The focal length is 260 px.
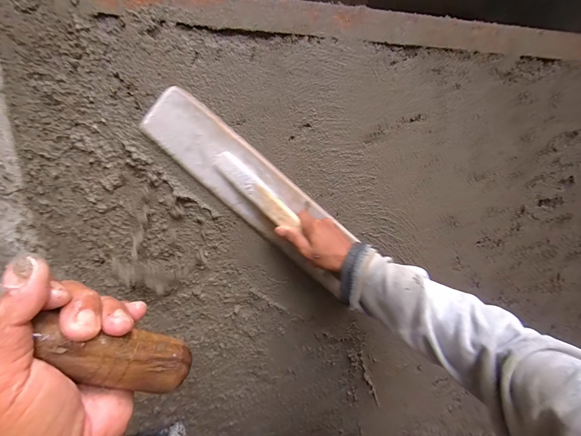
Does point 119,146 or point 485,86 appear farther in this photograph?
point 485,86

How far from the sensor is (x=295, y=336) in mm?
560

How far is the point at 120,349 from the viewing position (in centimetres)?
16.1

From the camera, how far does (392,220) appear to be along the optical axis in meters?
0.518

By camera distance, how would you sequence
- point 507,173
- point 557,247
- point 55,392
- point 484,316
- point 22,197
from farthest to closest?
point 557,247 > point 507,173 > point 22,197 > point 484,316 > point 55,392

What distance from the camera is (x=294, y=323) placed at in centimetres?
55.0

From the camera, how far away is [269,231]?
0.470 metres

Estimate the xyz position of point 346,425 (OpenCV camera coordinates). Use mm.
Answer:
(142, 531, 670)

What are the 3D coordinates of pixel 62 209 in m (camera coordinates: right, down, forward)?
(-0.353, -0.014, 0.405)

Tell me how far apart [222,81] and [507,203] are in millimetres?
615

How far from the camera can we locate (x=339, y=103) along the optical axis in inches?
16.94

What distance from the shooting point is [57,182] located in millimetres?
393

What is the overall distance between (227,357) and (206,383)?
0.080 meters

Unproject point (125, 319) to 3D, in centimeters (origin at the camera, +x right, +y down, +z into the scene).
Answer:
(-10.1, 6.2, 16.1)

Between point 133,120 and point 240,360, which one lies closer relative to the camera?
point 133,120

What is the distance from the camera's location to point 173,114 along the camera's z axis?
38.6 cm

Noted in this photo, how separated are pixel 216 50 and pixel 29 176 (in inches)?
12.78

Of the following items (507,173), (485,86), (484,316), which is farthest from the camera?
(507,173)

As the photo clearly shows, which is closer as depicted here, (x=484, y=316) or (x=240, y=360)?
(x=484, y=316)

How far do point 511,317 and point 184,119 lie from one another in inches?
20.37

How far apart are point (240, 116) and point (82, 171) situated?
0.826 ft

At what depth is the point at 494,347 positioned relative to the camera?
30.9 centimetres

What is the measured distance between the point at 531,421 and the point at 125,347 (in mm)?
370
